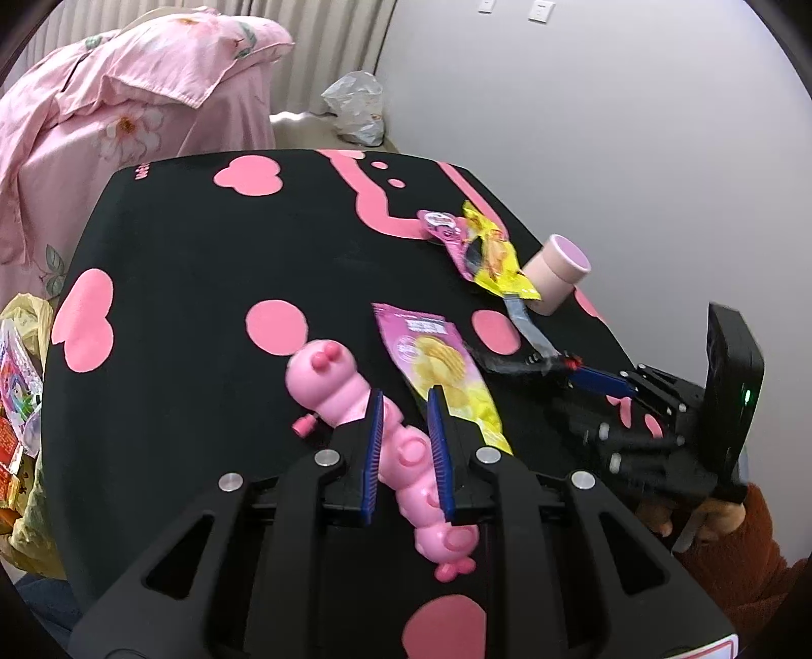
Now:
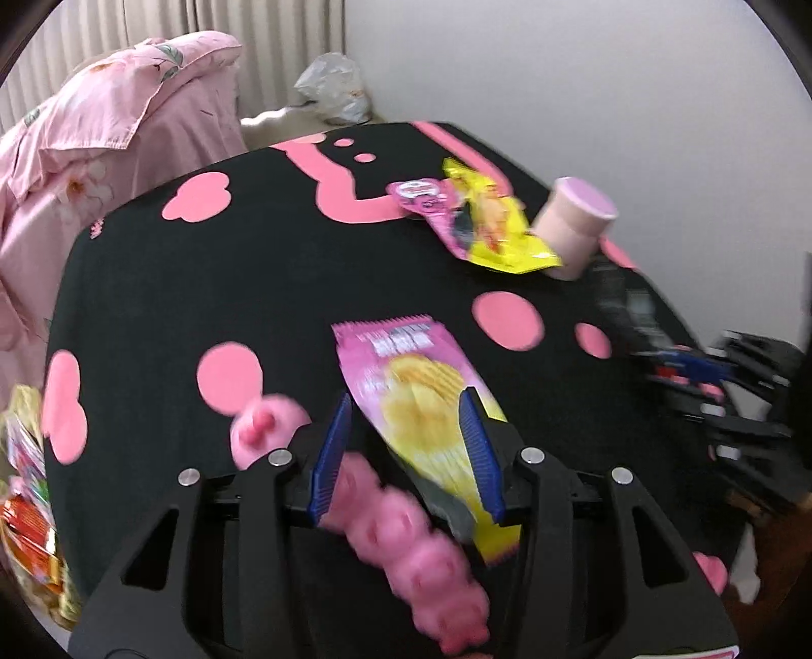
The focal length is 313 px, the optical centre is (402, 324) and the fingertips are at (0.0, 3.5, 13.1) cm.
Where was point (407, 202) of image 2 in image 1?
[431, 228]
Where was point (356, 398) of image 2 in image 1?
[393, 355]
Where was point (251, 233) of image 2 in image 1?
[301, 220]
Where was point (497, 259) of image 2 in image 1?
[494, 286]
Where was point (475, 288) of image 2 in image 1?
[476, 305]
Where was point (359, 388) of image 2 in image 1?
[395, 348]
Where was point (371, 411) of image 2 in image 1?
[404, 365]
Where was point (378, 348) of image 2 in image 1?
[410, 324]
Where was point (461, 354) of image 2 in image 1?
[464, 347]
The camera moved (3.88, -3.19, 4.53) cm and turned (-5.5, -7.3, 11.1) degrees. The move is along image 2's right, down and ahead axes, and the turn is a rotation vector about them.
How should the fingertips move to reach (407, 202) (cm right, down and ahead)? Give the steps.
Same point in image 1: (431, 228)
Lens distortion: small
Without the rotation = (431, 228) rotated by (5.5, 7.3, -11.1) degrees = (450, 184)
Disparity in x = 450 - 407 = 43 px
Pixels from centre = 450 - 402 = 48 px
Depth = (focal length * move right - pixels from centre * move ahead) / disparity = (313 * 3.88 - 48 * 4.53) / 43 = (1214.44 - 217.44) / 43 = 997 / 43 = 23.2 cm
Right of the camera ~ 0.4 cm
Down from the camera ~ -9.5 cm
Offset = (right, down, depth) - fingertips = (0.4, -9.5, 23.2) - (0.0, 3.5, 13.1) = (0.4, -13.0, 10.1) cm
Would the fingertips close on that exact spot? no
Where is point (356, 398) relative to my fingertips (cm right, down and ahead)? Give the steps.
Same point in image 1: (393, 355)
Lens distortion: small
Without the rotation = (393, 355) rotated by (5.5, 7.3, -11.1) degrees = (436, 322)
Disparity in x = 436 - 356 = 80 px
Pixels from centre = 436 - 402 = 34 px
Depth = (focal length * move right - pixels from centre * move ahead) / disparity = (313 * 3.88 - 34 * 4.53) / 80 = (1214.44 - 154.02) / 80 = 1060.42 / 80 = 13.3 cm
Right of the camera = (x - centre x) * depth / focal length = (356 - 402) * 13.3 / 313 = -2.0 cm
Down from the camera = (y - centre y) * depth / focal length = (398 - 324) * 13.3 / 313 = 3.1 cm
Offset = (right, down, depth) - fingertips = (-2.0, 3.1, 13.3) - (0.0, 3.5, 13.1) = (-2.0, -0.4, 0.2) cm
Would the fingertips close on that exact spot? yes
